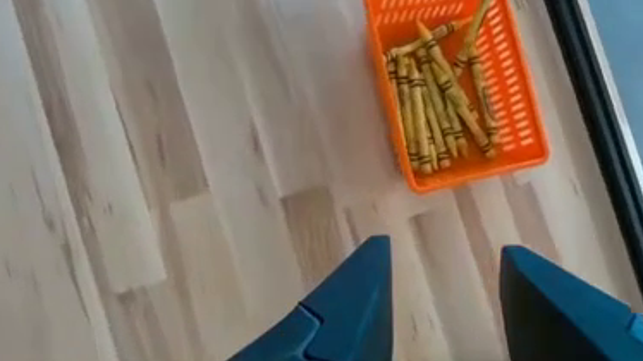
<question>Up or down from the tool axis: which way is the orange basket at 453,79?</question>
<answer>Down.</answer>
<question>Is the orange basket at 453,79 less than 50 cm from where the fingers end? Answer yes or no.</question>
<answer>Yes.</answer>
